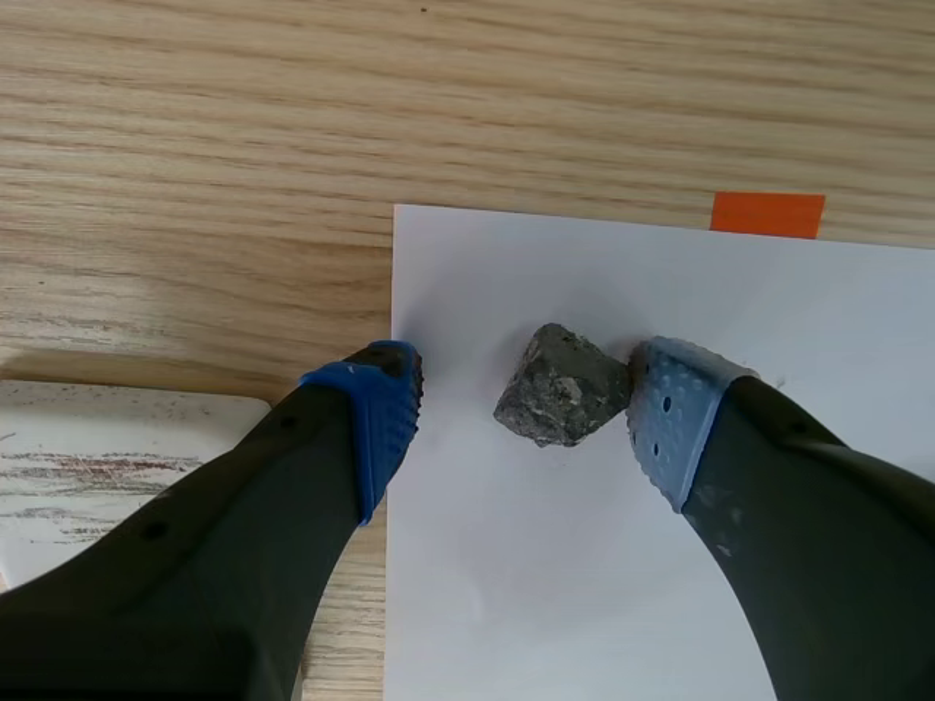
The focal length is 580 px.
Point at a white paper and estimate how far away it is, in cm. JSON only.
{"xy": [547, 577], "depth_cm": 14.6}
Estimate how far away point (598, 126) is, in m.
0.098
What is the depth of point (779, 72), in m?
0.095
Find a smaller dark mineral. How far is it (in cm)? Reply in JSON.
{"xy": [566, 387], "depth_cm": 10.4}
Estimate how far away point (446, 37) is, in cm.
9.2
